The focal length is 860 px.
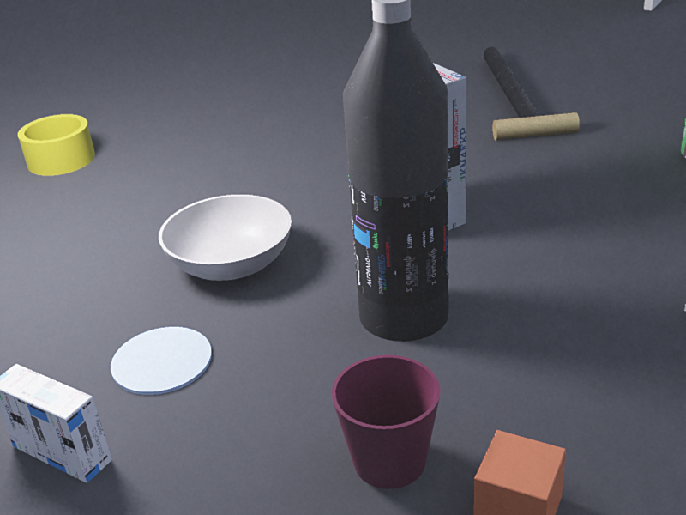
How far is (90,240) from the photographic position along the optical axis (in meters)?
1.009

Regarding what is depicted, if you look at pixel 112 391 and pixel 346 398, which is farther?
pixel 112 391

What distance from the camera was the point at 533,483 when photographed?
1.941ft

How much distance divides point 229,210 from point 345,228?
134mm

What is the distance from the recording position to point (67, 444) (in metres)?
0.672

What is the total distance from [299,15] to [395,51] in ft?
3.438

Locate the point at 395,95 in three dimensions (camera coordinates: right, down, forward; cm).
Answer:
(4.2, -12.8, 68.4)

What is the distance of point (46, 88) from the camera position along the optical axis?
56.54 inches

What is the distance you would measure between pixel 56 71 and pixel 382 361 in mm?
1062

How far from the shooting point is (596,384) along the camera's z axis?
744 mm

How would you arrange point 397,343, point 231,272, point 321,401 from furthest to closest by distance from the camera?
point 231,272 → point 397,343 → point 321,401

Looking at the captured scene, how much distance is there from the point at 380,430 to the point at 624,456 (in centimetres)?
20.6

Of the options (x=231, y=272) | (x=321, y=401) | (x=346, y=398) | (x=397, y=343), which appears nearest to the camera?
(x=346, y=398)

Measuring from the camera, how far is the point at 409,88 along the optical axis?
0.685m

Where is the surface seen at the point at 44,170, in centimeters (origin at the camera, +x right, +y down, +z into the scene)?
(-40.2, -11.7, 115.8)

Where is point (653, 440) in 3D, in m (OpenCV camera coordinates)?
(0.247, 0.146, 0.685)

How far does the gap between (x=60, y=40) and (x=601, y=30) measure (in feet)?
3.277

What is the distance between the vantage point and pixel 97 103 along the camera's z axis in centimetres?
136.6

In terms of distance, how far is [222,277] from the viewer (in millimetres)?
886

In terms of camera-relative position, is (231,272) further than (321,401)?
Yes

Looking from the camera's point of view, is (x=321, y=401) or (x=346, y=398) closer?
(x=346, y=398)

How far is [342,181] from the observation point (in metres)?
1.088

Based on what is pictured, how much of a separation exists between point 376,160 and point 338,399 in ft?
0.654
